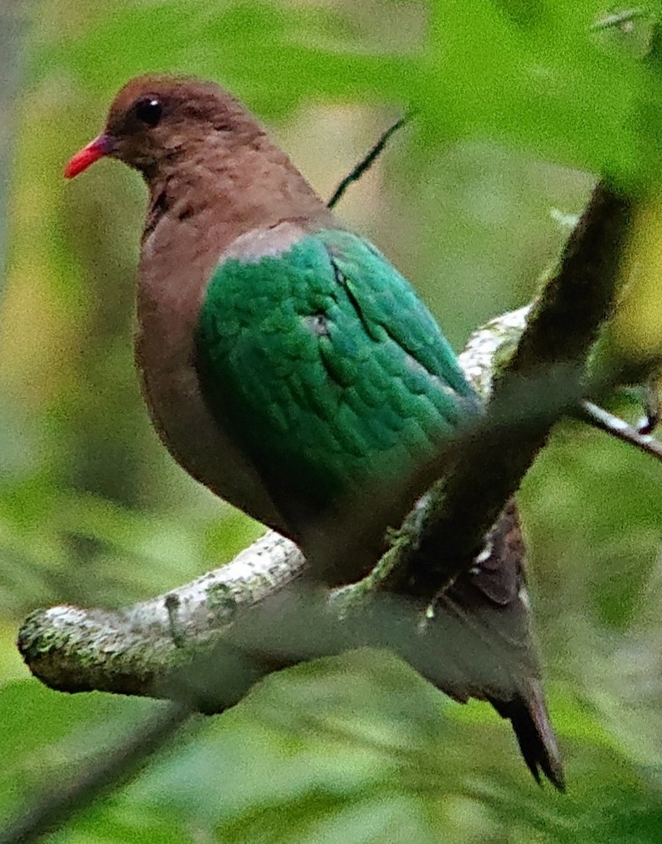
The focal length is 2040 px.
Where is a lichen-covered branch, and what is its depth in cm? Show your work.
Pixel: (420, 555)
Opposite edges: (69, 691), (627, 226)
Span in the image = sqrt((627 - 69)^2 + (691 - 226)^2) = 726 px
True span ≈ 18.8 cm
Depth = focal length * true span / span in the image = 2040 * 18.8 / 726 = 52.8 cm
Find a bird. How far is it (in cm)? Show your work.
Pixel: (303, 368)
Opposite edges: (126, 84), (561, 788)
Span in the image = sqrt((561 - 126)^2 + (788 - 84)^2) = 828 px
True span ≈ 25.7 cm
Depth = focal length * true span / span in the image = 2040 * 25.7 / 828 = 63.3 cm
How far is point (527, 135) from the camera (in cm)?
31.5
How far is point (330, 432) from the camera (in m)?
0.617
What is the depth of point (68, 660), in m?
0.619
